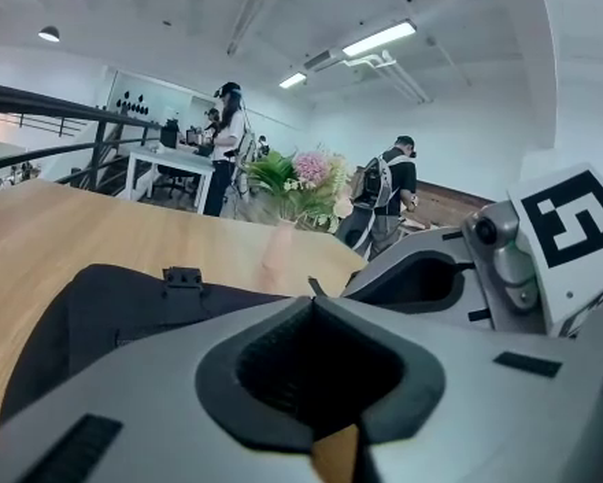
Less than 0.88 m between the lens and the surface at (462, 117)?
1. No 2. Yes
Answer:
1. No
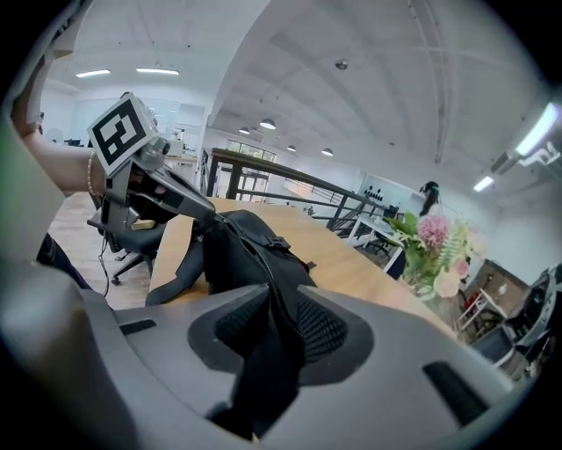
Less than 0.4 m between the lens and the surface at (189, 198)?
1. Yes 2. No
Answer:
1. Yes
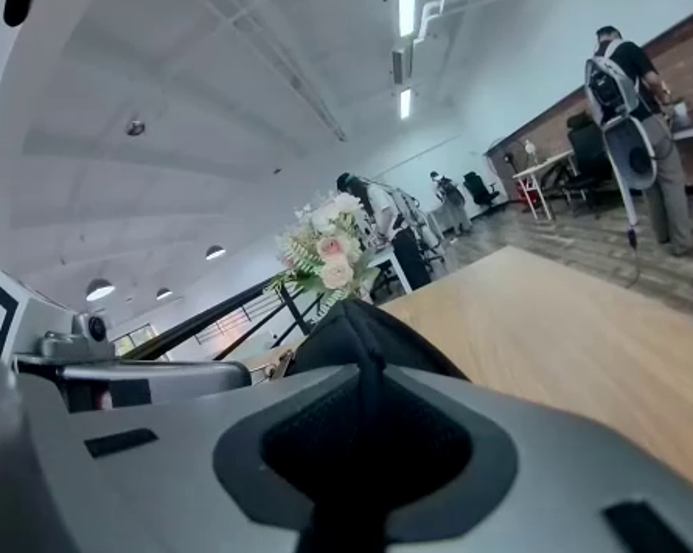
Less than 7 m between the lens and the surface at (157, 177)?
1. Yes 2. No
Answer:
1. Yes
